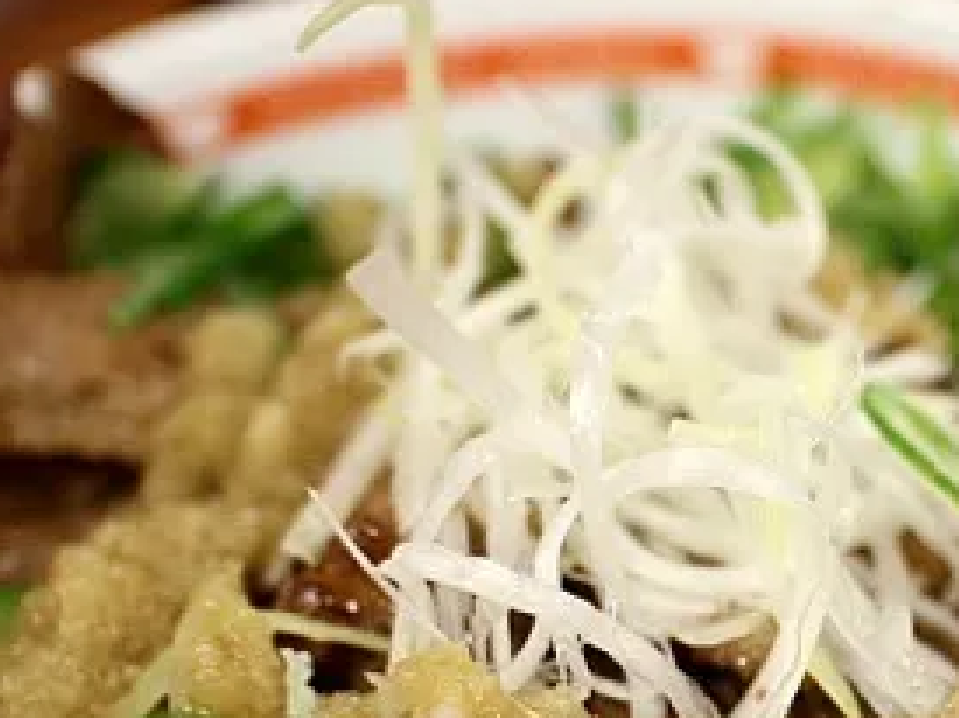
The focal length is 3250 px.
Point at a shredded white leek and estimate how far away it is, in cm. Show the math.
Location: (663, 439)
Edge pixels: (306, 40), (957, 670)
Size in pixels = √((957 − 306)² + (670 − 40)²) = 906 px
Actual size ≈ 7.3 cm
Distance = focal length × actual size ÷ size in pixels = 3250 × 7.3 ÷ 906 = 26.2 cm
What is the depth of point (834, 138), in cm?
32.1
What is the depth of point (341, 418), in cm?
27.8
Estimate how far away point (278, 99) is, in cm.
31.6
